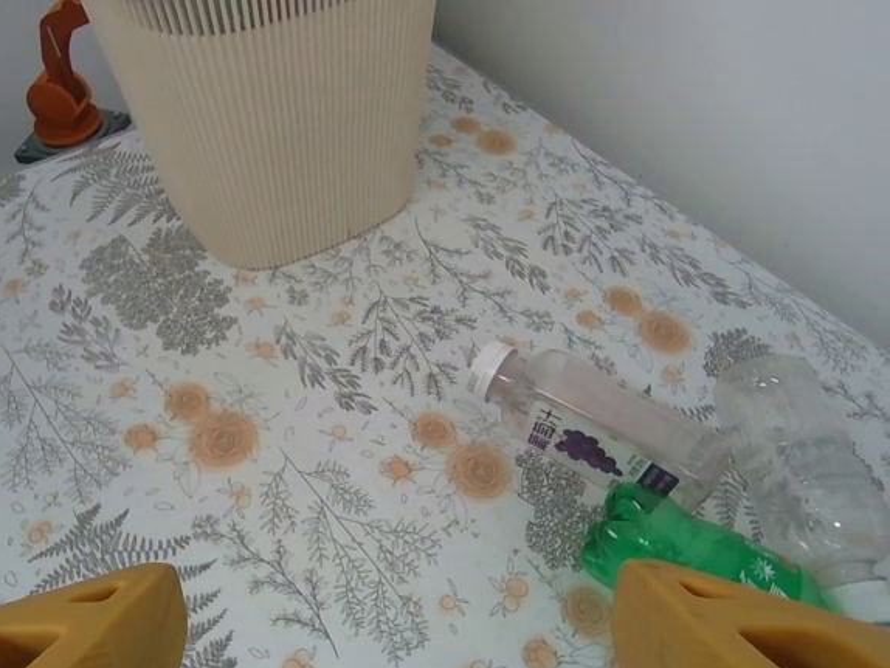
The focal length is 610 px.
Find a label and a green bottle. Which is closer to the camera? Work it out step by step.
Label: pixel (565, 434), depth ≈ 37.8 cm
Green bottle: pixel (644, 526), depth ≈ 33.0 cm
Comparison: 33.0 < 37.8
Answer: green bottle
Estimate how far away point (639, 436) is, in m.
0.354
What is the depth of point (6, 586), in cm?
35.5
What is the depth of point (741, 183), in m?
0.555
